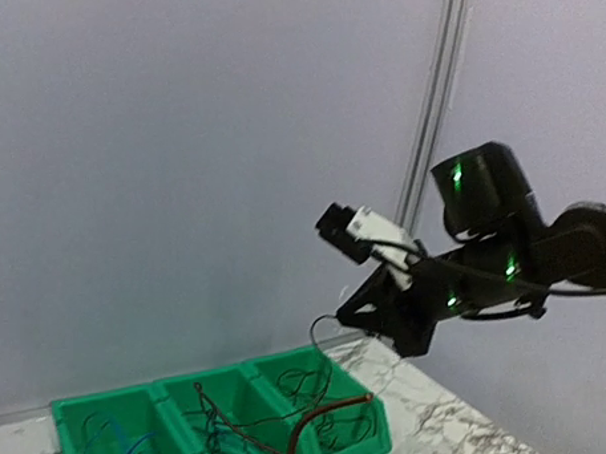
[INFO] viewer distance to point column 576, row 33 (centimeters): 55.0
[INFO] real distance point column 255, row 148 to point column 148, row 227 (centimeters): 17.0
[INFO] point column 148, row 227 depth (from camera) (centimeters): 51.0
[INFO] point column 157, row 55/point column 460, row 45 farther from lens: point column 460, row 45
[INFO] depth reading for point column 255, row 148 (centimeters): 56.9
